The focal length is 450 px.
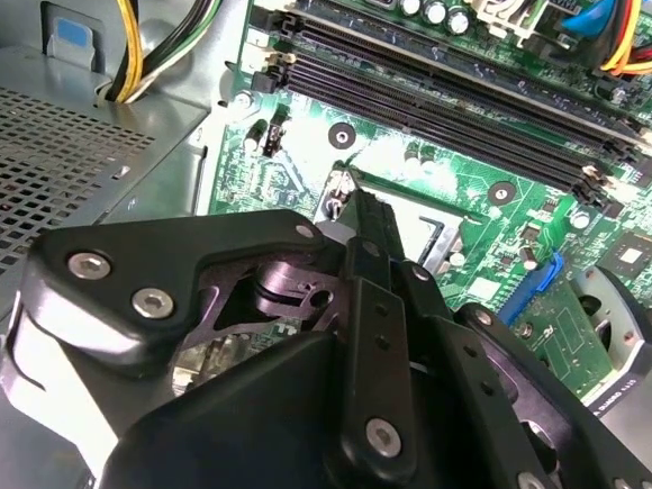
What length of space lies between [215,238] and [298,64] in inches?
4.07

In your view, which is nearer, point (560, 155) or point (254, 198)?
point (560, 155)

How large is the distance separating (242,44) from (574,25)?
4.58 inches

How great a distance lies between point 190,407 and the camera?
0.063 metres

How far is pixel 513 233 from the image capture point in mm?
208

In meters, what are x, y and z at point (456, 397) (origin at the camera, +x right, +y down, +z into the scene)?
(0.024, 0.029, 0.082)

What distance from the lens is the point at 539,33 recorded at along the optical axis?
0.152 meters

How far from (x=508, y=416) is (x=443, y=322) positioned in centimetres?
2.7

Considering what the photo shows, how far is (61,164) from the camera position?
0.138 metres

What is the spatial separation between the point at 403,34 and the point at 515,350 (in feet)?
0.362

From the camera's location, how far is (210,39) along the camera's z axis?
184 mm

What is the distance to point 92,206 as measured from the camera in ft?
0.416

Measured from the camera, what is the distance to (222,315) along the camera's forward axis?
0.364ft

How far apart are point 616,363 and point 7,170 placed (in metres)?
0.208

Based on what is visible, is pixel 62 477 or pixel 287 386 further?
pixel 62 477

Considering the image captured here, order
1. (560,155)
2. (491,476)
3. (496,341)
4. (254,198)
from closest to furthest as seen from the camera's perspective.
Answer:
1. (491,476)
2. (496,341)
3. (560,155)
4. (254,198)

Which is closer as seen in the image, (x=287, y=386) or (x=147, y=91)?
(x=287, y=386)

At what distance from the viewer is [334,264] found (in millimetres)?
121

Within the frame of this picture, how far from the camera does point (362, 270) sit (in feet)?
0.361

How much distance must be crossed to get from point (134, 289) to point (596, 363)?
0.162m

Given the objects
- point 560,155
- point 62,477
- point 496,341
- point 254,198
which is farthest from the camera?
point 254,198

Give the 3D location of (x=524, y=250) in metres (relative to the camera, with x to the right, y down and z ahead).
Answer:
(0.094, 0.003, 0.209)

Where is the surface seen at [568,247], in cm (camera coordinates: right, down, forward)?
(11.6, 0.2, 20.8)
